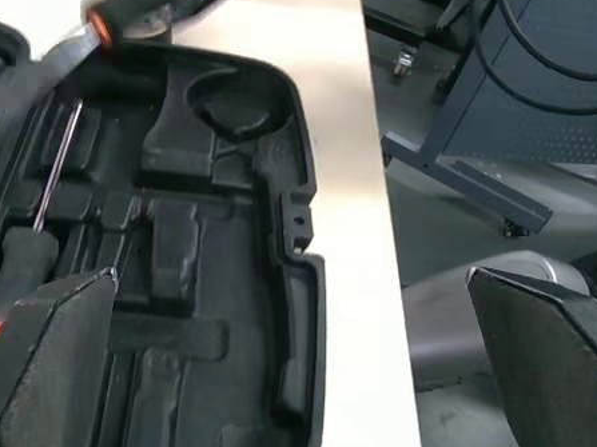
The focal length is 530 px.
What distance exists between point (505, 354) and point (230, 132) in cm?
21.5

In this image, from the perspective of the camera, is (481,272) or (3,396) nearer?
(3,396)

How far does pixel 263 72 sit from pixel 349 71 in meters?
0.08

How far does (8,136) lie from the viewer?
0.23 m

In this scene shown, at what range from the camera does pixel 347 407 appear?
210mm

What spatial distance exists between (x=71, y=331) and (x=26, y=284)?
12.8cm

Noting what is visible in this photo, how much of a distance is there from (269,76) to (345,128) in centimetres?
5.6

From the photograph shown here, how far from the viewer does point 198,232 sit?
22.8 centimetres

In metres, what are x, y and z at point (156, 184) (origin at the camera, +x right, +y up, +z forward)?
(-0.070, 0.019, 0.256)

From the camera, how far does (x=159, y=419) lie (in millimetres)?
173

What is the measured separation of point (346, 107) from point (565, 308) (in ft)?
0.90

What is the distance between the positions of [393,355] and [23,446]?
19.0 centimetres

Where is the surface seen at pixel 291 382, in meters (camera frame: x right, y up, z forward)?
(-0.003, -0.059, 0.192)

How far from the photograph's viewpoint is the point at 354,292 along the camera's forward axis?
0.25 m

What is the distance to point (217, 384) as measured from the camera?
19.9 centimetres

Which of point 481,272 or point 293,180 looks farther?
point 293,180

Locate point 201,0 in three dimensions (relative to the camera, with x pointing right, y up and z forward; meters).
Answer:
(-0.051, 0.116, 0.278)

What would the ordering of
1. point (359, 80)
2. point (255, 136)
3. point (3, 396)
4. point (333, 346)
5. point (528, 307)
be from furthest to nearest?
point (359, 80), point (255, 136), point (333, 346), point (528, 307), point (3, 396)

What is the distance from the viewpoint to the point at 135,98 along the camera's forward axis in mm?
296

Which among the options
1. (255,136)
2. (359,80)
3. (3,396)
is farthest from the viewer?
(359,80)

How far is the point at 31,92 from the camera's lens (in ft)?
0.83

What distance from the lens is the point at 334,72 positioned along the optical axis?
361 mm

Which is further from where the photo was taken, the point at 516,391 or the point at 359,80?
the point at 359,80
